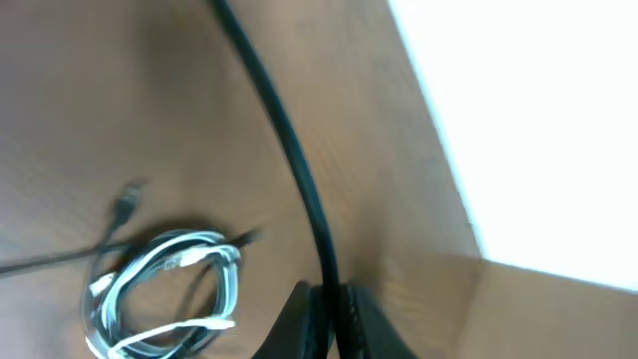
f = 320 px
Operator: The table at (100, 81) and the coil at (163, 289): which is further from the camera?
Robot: Between the table at (100, 81) and the coil at (163, 289), the greater distance from the camera belongs to the coil.
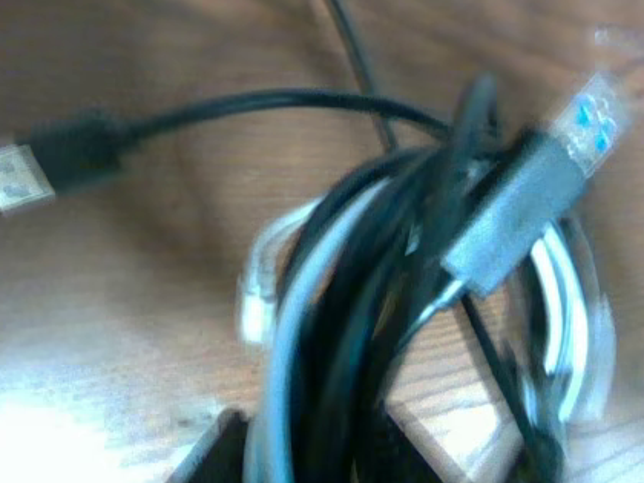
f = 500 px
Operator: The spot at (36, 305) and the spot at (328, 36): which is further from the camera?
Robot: Between the spot at (36, 305) and the spot at (328, 36), the greater distance from the camera belongs to the spot at (328, 36).
